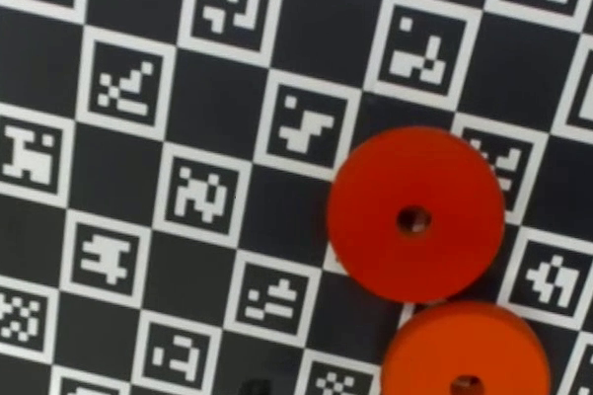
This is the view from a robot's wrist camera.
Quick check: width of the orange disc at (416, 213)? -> Looks like 3.6 cm.
